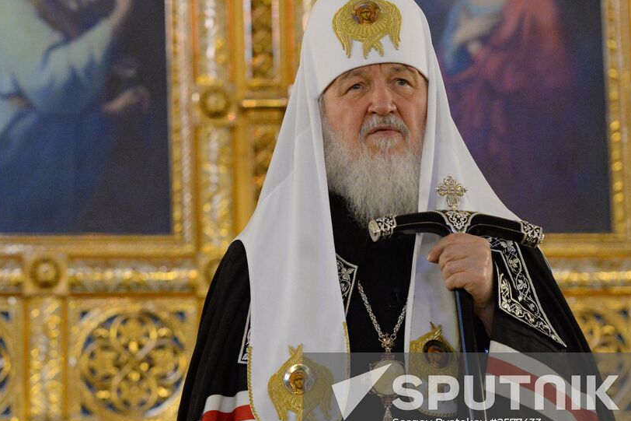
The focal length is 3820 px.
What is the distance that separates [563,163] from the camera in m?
15.8

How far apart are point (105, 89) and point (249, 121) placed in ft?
2.00

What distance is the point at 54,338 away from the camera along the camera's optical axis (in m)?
15.3

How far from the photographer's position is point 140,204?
15.6 meters

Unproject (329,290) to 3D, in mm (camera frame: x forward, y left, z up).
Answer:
(9990, -38, -209)

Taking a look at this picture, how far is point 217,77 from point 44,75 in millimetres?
713

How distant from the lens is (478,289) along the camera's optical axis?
9.48 metres

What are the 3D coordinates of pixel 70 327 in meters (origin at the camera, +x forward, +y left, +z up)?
(15.36, 0.99, -0.47)

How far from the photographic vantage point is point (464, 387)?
9.66 m

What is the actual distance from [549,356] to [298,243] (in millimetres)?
836

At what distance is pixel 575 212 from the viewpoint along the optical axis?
620 inches

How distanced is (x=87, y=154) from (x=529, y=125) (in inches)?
72.9

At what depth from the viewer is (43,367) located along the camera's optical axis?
15.3m

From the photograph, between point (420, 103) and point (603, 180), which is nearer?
point (420, 103)

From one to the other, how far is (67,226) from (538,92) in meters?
2.07

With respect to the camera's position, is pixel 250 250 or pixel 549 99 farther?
pixel 549 99

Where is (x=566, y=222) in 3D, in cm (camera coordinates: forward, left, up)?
(1574, -104, -5)

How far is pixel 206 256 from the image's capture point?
50.8 ft

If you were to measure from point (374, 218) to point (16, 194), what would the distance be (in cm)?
561

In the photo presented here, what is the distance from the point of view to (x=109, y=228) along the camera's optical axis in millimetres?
15509

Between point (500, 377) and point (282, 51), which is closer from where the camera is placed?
point (500, 377)
